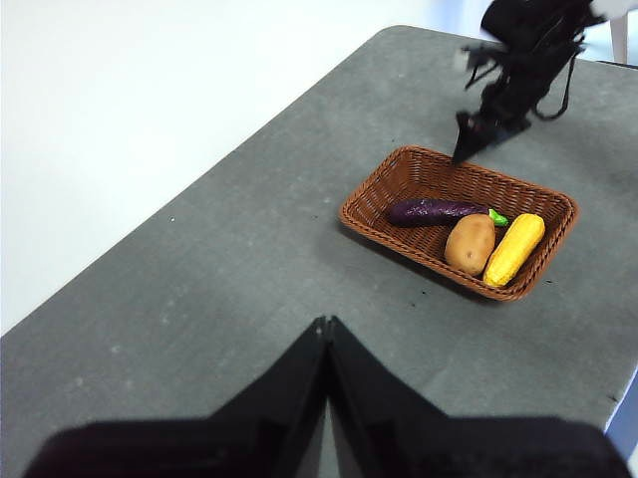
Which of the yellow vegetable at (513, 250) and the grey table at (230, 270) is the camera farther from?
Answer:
grey table
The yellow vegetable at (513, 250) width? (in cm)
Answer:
3.8
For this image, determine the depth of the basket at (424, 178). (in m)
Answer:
0.747
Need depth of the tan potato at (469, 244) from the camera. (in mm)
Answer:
587
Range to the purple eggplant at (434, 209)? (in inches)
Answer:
26.0
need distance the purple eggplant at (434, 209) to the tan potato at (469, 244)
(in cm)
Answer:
9.3
